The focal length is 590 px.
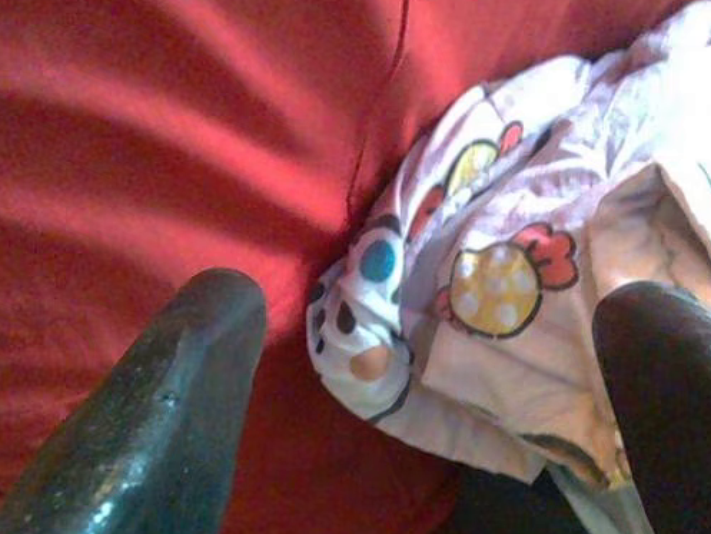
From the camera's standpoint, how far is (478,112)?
17.13 inches

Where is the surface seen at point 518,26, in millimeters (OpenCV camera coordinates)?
(123, -182, 431)

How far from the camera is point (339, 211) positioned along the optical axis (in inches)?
15.21

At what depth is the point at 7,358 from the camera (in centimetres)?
24.9

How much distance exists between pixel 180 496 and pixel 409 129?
362 mm

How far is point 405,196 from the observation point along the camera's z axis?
0.399 metres

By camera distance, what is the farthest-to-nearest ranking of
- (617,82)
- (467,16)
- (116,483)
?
(617,82) > (467,16) > (116,483)

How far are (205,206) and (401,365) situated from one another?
0.631 feet

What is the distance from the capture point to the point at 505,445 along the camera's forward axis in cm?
42.6

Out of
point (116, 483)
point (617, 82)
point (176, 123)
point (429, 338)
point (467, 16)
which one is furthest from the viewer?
point (617, 82)

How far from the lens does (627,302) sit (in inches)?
3.55

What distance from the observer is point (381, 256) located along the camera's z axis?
0.383m

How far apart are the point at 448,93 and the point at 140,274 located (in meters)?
0.256

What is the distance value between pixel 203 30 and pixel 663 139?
35.1 centimetres

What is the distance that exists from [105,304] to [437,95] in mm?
252

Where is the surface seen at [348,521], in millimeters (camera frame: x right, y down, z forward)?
(-8, 250, 559)

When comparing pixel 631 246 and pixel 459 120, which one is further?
pixel 459 120

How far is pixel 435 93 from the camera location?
0.388 m

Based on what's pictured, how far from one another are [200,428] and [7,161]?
156mm

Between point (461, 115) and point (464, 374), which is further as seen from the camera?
point (461, 115)

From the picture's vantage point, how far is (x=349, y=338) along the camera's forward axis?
0.381 m

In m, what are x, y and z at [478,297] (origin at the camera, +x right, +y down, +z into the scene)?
(0.079, 0.020, 0.372)

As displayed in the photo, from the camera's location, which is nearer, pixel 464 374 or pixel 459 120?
pixel 464 374
